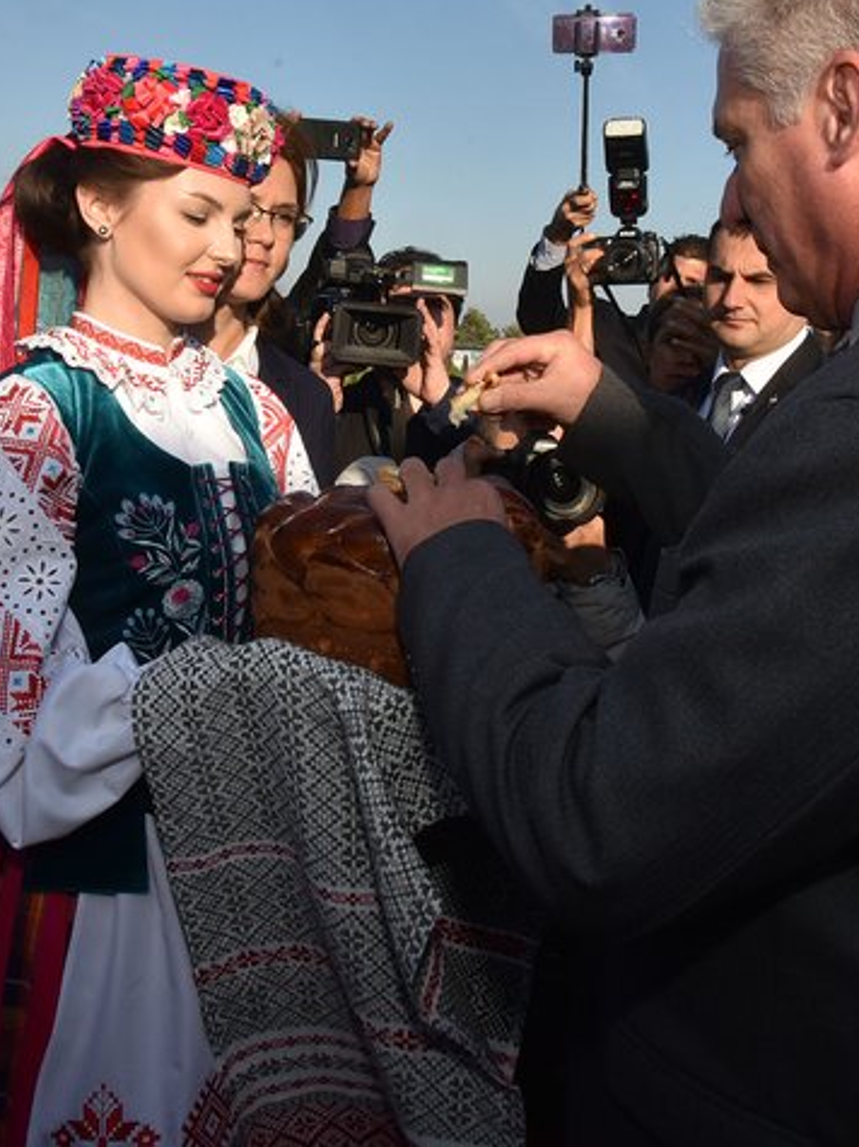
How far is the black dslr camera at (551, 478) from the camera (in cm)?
197.6
